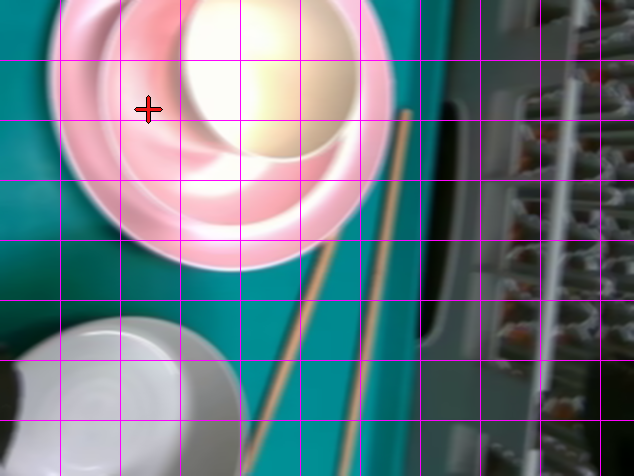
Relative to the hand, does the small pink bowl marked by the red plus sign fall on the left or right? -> Left.
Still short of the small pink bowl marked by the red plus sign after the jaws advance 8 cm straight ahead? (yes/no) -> yes
